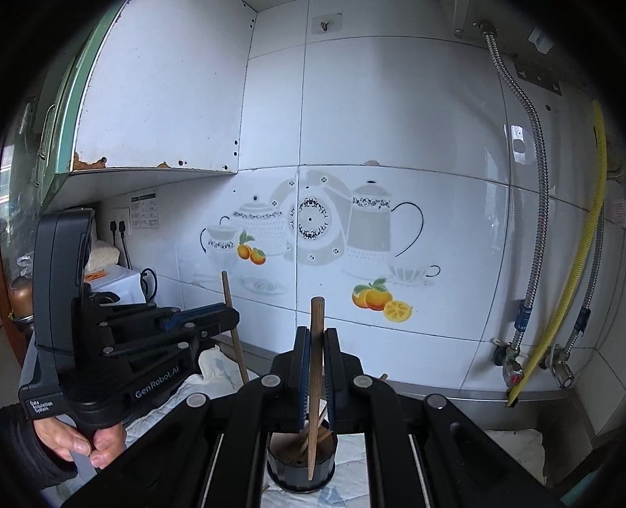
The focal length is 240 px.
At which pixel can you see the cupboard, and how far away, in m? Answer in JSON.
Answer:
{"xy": [156, 97], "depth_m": 0.199}

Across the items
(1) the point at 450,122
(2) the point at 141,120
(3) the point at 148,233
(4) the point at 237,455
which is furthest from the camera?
(3) the point at 148,233

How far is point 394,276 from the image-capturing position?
1.129ft

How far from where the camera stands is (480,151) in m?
0.25

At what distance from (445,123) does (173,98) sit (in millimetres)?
381

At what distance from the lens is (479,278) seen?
294 mm

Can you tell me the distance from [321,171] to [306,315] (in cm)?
24.3

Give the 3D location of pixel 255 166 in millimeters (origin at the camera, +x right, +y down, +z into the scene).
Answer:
(-102, -179, 380)

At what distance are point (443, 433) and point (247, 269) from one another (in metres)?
0.42

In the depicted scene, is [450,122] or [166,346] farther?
[450,122]

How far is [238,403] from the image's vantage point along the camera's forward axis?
6.5 cm

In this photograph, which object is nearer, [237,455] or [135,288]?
[237,455]

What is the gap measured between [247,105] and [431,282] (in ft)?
1.43

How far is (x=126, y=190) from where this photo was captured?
1.590ft

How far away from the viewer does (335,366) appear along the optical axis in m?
0.09

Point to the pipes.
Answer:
[536,273]

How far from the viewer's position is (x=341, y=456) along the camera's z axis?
1.080ft

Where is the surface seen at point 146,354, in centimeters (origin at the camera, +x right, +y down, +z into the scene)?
(-9.5, 4.8, 10.6)

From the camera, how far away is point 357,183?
329 mm
